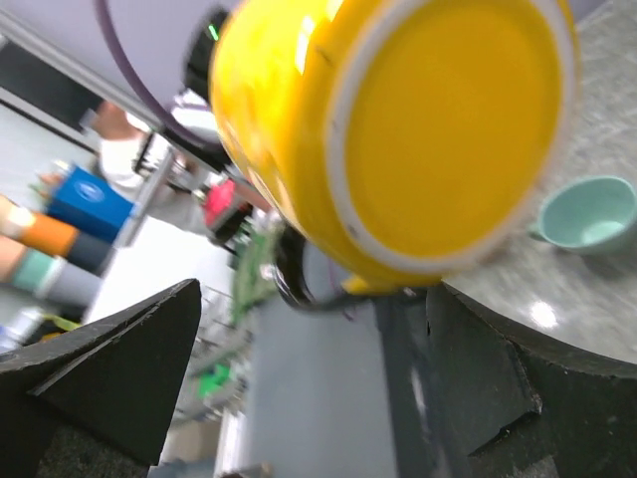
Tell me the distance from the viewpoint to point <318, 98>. 3.0 inches
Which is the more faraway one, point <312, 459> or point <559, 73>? point <312, 459>
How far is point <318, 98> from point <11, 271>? 106.5 inches
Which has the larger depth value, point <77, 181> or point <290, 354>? point <77, 181>
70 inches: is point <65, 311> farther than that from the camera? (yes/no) yes
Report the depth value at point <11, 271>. 84.1 inches
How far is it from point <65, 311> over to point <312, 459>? 89.7 inches
